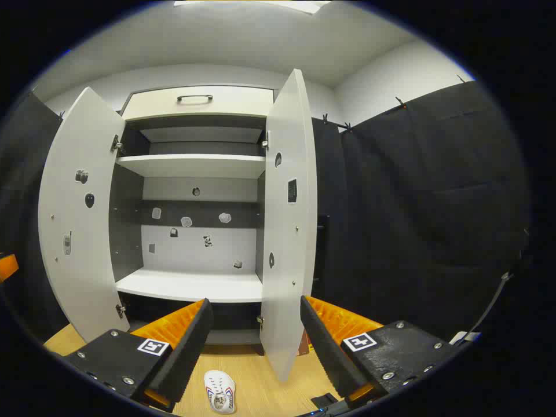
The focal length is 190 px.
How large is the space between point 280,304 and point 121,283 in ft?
1.682

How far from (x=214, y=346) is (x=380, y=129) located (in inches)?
61.66

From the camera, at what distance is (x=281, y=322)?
0.303m

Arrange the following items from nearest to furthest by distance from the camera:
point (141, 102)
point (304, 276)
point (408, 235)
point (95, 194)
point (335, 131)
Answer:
1. point (304, 276)
2. point (95, 194)
3. point (141, 102)
4. point (408, 235)
5. point (335, 131)

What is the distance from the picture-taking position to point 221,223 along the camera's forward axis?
74.6 cm

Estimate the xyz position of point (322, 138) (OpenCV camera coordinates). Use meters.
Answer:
(0.313, -0.532, 1.142)

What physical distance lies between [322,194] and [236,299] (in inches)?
31.72

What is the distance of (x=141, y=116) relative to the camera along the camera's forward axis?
0.400 m

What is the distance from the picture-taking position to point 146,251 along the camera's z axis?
24.60 inches

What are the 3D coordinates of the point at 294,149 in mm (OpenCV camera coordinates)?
(31, -117, 306)

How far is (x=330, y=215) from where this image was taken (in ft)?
3.434

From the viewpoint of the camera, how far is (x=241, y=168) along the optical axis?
63.3 cm

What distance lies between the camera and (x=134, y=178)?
549mm

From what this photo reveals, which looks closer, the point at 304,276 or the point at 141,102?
the point at 304,276

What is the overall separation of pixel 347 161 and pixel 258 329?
47.96 inches

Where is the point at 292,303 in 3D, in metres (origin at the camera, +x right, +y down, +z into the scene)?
(0.030, 0.178, 0.269)

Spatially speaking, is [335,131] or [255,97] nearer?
[255,97]

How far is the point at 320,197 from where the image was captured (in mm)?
1045

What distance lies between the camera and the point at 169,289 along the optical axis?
44.4 centimetres

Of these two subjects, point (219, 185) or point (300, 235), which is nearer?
point (300, 235)

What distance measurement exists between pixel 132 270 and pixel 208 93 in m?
0.789

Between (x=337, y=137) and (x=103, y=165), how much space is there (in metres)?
1.340

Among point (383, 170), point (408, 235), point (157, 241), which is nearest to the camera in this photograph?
point (157, 241)
